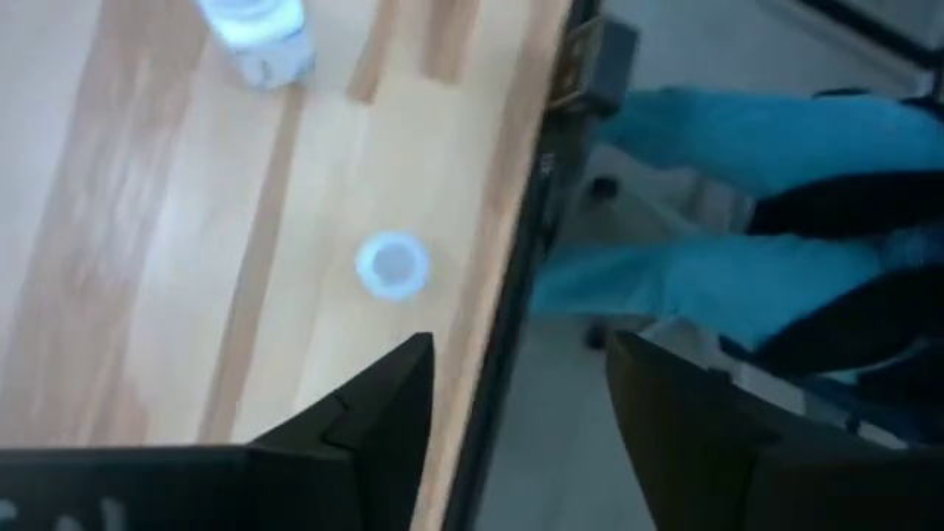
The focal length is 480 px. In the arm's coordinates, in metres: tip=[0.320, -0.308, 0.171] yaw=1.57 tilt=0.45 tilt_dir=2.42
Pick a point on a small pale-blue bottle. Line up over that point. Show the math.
Small pale-blue bottle: at (393, 266)
Spot straight below the gripper: (405, 298)
Error right in the picture ≈ -0.007 m
Error up in the picture ≈ 0.019 m
Picture right, in the arm's axes = (cos(yaw), sin(yaw)) = (cos(1.57), sin(1.57)) = (0.001, 1.000)
Picture up, in the arm's axes = (-sin(yaw), cos(yaw)) = (-1.000, 0.001)
Move = error right × picture right + error up × picture up = -0.007 × (0.001, 1.000) + 0.019 × (-1.000, 0.001) = (-0.019, -0.007) m
Target = tip + move = (0.320, -0.308) + (-0.019, -0.007) = (0.301, -0.315) m
Distance to move = √((-0.019)² + (-0.007)²) = 0.02025 m
Already lined up (within 0.02 m)? 0.02025 ≥ 0.02, so no
